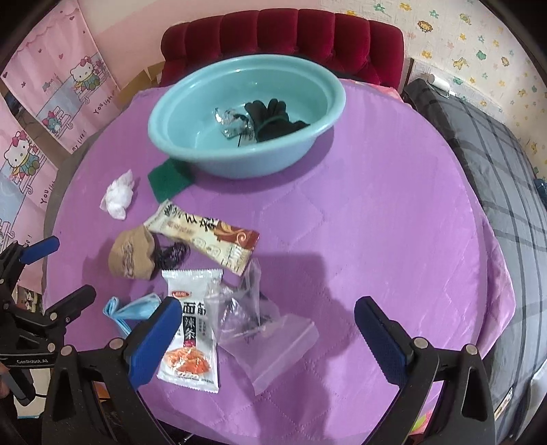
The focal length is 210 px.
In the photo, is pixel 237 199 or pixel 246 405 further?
pixel 237 199

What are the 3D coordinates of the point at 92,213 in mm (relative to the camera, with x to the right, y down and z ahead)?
(-331, -45, 288)

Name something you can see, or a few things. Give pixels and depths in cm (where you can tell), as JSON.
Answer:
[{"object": "plaid bed", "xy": [495, 171]}, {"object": "tan sock", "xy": [131, 253], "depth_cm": 21.8}, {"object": "clear plastic bag", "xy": [263, 328]}, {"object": "folded blue face mask", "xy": [131, 310], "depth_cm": 20.1}, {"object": "crumpled white tissue", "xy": [118, 195], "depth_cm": 24.8}, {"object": "crinkled silver wrapper", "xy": [229, 123], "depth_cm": 30.0}]

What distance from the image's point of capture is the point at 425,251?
0.705 ft

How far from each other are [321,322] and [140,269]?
21.6cm

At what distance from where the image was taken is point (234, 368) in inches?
7.79

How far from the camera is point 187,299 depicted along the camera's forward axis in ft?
0.687

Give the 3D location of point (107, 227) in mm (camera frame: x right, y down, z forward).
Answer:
(-270, -17, 275)

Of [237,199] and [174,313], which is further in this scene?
[237,199]

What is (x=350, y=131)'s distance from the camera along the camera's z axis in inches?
11.80

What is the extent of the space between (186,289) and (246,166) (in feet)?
0.508

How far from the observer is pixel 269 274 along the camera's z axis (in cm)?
23.3

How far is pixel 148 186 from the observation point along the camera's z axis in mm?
294

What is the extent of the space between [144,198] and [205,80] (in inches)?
9.10

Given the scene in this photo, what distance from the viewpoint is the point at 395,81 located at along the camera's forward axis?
2.274 ft

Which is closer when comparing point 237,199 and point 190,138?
point 237,199

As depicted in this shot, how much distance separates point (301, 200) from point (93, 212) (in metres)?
0.369

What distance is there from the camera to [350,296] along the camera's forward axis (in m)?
0.212
